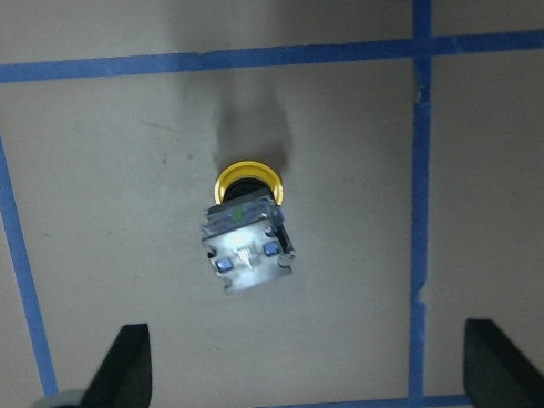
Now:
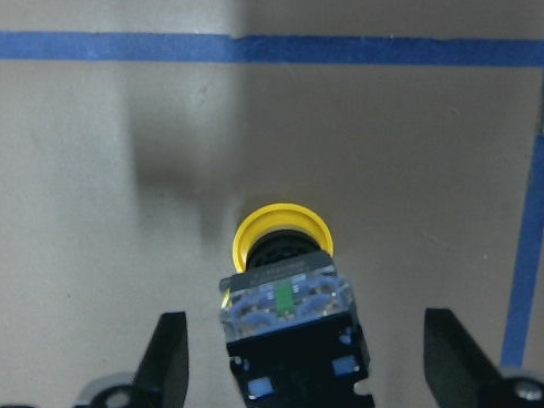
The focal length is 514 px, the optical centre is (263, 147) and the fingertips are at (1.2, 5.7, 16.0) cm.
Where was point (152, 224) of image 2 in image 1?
[160, 181]
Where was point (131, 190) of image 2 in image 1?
[144, 159]
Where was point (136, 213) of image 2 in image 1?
[149, 174]
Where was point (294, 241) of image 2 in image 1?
[249, 184]
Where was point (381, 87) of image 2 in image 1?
[303, 78]
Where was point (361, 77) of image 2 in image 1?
[289, 73]
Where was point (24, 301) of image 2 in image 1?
[81, 238]
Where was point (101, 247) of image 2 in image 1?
[128, 199]
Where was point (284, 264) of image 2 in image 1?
[240, 197]
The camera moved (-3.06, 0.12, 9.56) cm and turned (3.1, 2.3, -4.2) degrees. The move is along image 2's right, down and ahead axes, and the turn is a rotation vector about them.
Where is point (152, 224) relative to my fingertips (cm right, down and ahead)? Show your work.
In image 1: (160, 181)
Lens distortion: small
Corrected for the turn = (160, 181) rotated by (-3.1, -2.3, 4.2) degrees = (135, 201)
Shift in y = 201 - 224 = -23 px
Pixels from centre = 201 - 147 = 54 px
Depth = (focal length * move down - pixels from centre * move ahead) / shift = (514 * 0.12 - 54 * 9.56) / (-23) = (61.68 - 516.24) / (-23) = -454.56 / (-23) = 19.8 cm
Right of the camera = (x - centre x) * depth / focal length = (152 - 263) * 19.8 / 514 = -4.3 cm
Down from the camera = (y - centre y) * depth / focal length = (224 - 147) * 19.8 / 514 = 3.0 cm
From the fingertips = (right, down, depth) - fingertips = (-4.3, 3.0, 19.8) - (1.2, 5.7, 16.0) = (-5.5, -2.7, 3.8) cm
Is that point where the fingertips would close? no
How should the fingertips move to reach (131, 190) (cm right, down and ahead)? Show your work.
In image 1: (144, 159)
Lens distortion: small, but the parallax is too slight for a reliable depth
Depth by eye: about 19.7 cm
Right of the camera = (x - centre x) * depth / focal length = (131 - 263) * 19.7 / 514 = -5.1 cm
Down from the camera = (y - centre y) * depth / focal length = (190 - 147) * 19.7 / 514 = 1.6 cm
From the fingertips = (right, down, depth) - fingertips = (-5.1, 1.6, 19.7) - (1.2, 5.7, 16.0) = (-6.3, -4.1, 3.7) cm
Is that point where the fingertips would close? no
